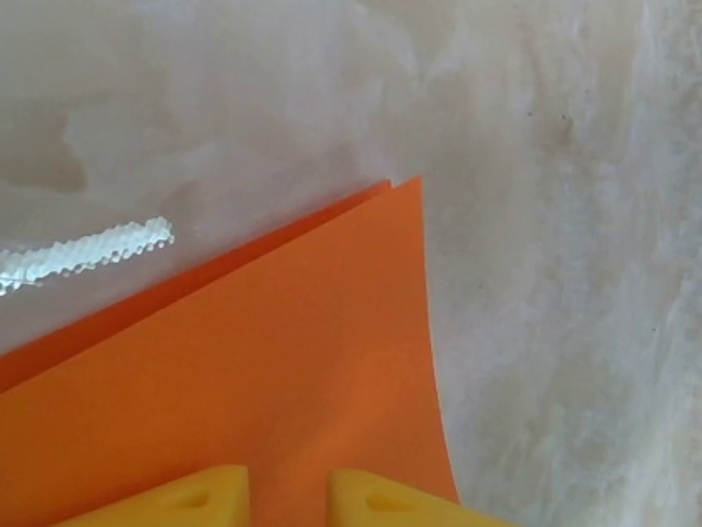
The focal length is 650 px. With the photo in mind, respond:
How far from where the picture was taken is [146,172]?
0.284ft

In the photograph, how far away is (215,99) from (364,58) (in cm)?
3.8

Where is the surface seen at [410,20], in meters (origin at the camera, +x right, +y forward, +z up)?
(0.012, 0.134, 0.049)

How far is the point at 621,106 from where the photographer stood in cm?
22.7

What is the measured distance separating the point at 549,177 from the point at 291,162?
9.9 cm

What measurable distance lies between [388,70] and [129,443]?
84 mm

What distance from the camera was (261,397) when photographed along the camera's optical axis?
0.338 ft

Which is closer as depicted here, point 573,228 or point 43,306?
point 43,306

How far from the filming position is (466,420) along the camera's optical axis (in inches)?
5.99

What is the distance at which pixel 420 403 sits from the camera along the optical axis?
13.7 cm

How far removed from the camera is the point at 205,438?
0.095m

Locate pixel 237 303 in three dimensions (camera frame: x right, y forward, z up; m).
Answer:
(-0.018, 0.099, -0.006)

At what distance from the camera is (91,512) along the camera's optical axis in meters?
0.079

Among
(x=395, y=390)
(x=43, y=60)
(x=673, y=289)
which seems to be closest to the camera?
(x=43, y=60)

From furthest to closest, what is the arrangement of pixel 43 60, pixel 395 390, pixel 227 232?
1. pixel 395 390
2. pixel 227 232
3. pixel 43 60

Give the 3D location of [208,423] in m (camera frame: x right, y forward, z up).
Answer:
(-0.021, 0.095, -0.024)

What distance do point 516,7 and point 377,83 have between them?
0.064m

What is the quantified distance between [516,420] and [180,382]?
106mm

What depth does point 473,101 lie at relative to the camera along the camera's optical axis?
6.01 inches

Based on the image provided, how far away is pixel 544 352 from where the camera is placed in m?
0.183

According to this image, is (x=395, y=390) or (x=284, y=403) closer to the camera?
(x=284, y=403)

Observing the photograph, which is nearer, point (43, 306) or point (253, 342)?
point (43, 306)
